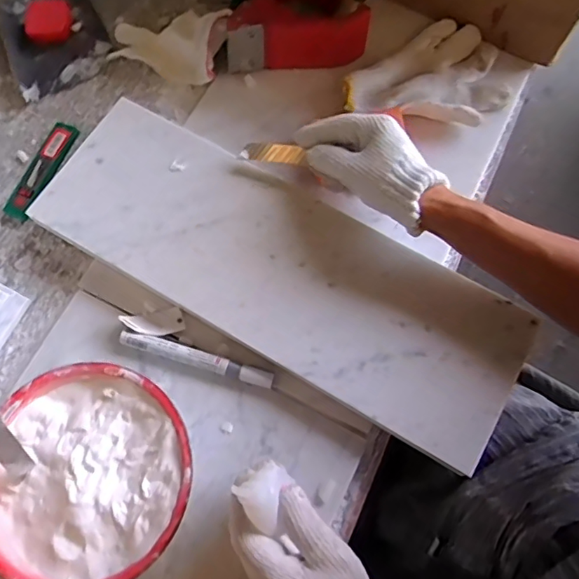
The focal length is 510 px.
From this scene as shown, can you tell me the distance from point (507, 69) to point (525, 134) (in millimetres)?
916

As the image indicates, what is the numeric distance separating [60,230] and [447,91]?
16.22 inches

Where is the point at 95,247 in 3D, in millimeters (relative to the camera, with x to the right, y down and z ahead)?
(-180, -39, 469)

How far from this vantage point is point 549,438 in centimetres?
47.1

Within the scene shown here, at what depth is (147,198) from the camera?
0.48 m

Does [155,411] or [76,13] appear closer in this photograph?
[155,411]

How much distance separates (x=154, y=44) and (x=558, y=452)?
59.1 centimetres

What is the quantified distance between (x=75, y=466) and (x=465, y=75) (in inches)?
20.86

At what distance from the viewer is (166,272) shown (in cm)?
45.8

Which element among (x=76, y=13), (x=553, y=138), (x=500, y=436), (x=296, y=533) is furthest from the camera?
(x=553, y=138)

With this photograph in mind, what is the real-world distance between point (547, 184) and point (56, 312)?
1.27m

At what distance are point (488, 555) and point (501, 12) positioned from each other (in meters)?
0.51

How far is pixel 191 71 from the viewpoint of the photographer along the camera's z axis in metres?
0.56

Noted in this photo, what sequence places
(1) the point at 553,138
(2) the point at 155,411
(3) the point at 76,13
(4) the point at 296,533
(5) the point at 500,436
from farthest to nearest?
(1) the point at 553,138
(3) the point at 76,13
(5) the point at 500,436
(2) the point at 155,411
(4) the point at 296,533

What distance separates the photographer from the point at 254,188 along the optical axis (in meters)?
0.48

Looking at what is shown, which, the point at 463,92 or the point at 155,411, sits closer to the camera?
the point at 155,411

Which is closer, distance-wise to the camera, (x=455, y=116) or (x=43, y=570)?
(x=43, y=570)

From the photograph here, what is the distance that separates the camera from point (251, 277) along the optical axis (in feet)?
1.48

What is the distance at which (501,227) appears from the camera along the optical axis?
395 mm

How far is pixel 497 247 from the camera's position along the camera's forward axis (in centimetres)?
40.1

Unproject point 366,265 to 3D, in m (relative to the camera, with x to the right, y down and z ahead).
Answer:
(0.068, -0.022, 0.451)

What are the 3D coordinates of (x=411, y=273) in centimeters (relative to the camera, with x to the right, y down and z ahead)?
(10.9, -1.4, 45.2)

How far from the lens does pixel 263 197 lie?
476 mm
